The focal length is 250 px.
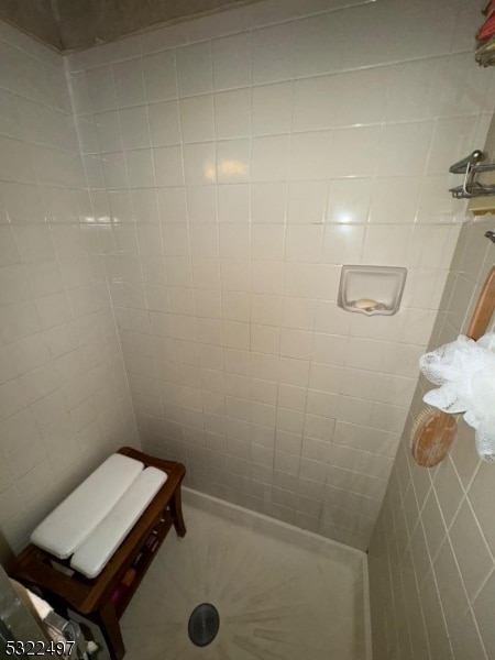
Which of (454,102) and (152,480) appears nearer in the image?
(454,102)

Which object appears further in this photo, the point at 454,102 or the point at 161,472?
the point at 161,472

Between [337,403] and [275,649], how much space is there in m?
1.08

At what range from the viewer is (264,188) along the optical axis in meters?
0.87

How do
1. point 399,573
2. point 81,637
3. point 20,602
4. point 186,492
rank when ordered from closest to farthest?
point 20,602 < point 81,637 < point 399,573 < point 186,492

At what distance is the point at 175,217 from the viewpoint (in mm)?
1006

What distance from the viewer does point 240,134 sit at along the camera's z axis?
2.76 feet

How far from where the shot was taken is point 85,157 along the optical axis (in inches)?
41.1

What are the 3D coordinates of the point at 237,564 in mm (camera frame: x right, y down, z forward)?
(-55, 1244, 1342)

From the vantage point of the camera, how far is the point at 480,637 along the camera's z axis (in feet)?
1.49

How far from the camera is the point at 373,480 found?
1.15 meters

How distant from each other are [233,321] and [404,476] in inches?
34.5

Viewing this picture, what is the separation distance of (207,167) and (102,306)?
2.62 feet

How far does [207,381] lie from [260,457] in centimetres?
50

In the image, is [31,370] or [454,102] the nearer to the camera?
[454,102]

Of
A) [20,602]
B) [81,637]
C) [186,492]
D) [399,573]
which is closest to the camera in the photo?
[20,602]

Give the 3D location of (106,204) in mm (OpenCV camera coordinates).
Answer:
(-604, -539, 1083)

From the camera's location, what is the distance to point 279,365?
1.10 m

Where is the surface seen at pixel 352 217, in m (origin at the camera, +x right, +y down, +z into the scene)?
(0.34, -0.37, 0.82)

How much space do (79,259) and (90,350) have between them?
417 millimetres

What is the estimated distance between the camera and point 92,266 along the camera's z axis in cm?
116

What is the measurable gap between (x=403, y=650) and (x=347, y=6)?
1818 mm

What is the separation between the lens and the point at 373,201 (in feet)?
2.59
